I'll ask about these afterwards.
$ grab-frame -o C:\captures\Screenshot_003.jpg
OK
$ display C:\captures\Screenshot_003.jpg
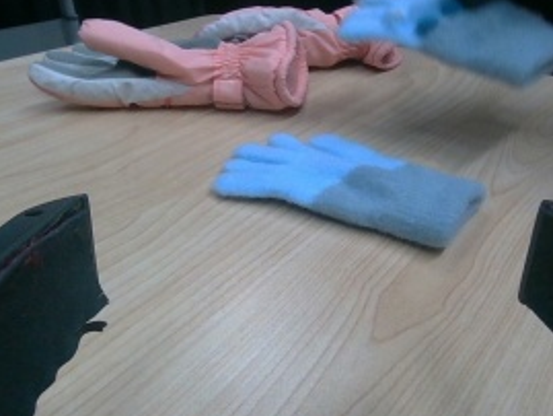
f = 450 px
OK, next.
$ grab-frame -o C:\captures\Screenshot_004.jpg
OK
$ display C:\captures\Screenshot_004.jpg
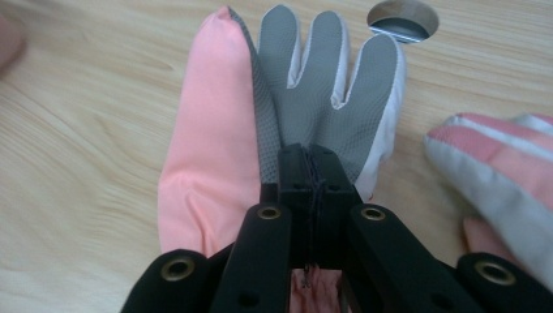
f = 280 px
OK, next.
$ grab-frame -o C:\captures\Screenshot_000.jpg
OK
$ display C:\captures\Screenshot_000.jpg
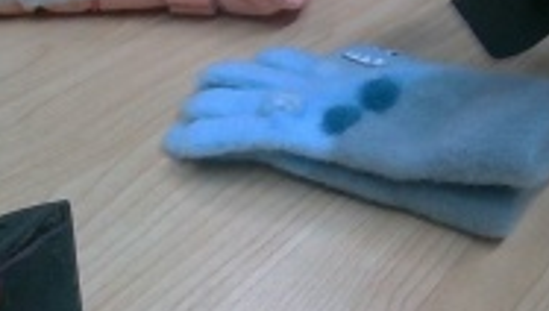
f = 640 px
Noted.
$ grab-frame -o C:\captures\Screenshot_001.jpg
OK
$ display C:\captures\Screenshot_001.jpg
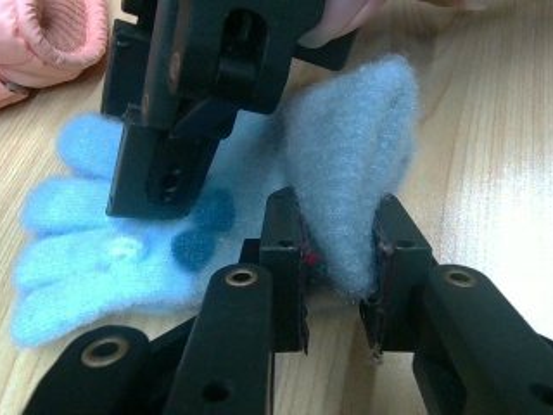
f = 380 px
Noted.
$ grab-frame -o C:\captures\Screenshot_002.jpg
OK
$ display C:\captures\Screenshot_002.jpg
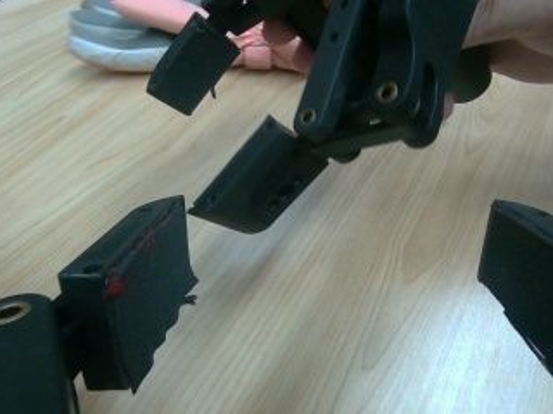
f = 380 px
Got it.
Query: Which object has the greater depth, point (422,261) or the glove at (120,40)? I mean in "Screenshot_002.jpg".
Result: The glove at (120,40)
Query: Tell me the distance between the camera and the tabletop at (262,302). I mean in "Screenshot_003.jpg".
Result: About 0.179 m
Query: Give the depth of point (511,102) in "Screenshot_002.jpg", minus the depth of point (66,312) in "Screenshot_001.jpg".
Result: 0.223 m
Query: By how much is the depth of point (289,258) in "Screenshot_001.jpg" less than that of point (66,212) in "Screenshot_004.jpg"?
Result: 0.093 m
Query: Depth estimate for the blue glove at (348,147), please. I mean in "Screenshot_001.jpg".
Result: About 0.087 m
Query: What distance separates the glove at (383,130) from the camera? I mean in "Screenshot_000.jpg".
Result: About 0.202 m
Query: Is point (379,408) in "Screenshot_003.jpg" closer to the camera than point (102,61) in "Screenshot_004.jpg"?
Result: Yes
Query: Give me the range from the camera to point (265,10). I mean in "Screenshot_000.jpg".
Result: About 0.308 m
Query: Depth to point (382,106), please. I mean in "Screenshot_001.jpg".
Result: About 0.088 m
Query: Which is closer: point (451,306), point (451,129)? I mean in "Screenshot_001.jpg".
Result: Point (451,306)
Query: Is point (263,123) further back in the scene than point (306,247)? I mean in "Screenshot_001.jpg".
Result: Yes
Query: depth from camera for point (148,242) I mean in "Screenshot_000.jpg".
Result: About 0.194 m
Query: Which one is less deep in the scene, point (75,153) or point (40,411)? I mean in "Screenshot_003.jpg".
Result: Point (40,411)
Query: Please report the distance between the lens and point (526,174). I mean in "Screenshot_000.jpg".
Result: About 0.180 m
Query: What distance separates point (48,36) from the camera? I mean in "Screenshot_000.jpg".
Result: About 0.312 m
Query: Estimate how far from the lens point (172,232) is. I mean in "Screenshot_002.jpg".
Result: About 0.089 m
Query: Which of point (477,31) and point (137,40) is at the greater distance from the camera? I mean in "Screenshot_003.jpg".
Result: Point (137,40)
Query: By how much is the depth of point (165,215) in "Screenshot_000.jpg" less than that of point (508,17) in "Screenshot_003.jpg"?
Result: 0.053 m
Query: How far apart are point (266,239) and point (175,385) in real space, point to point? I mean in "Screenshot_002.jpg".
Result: About 0.096 m
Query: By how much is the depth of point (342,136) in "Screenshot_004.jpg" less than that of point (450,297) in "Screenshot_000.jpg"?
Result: 0.038 m
